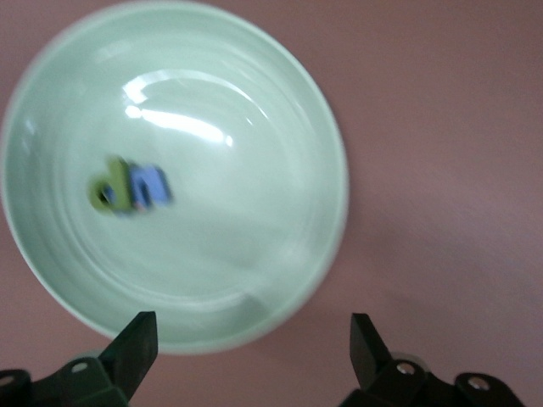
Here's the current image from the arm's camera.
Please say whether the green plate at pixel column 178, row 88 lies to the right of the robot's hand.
No.
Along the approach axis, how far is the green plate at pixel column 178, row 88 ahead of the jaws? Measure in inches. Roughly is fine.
2
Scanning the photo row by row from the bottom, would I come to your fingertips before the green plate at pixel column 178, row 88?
Yes.
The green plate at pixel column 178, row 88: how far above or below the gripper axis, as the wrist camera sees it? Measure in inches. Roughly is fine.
up by 5
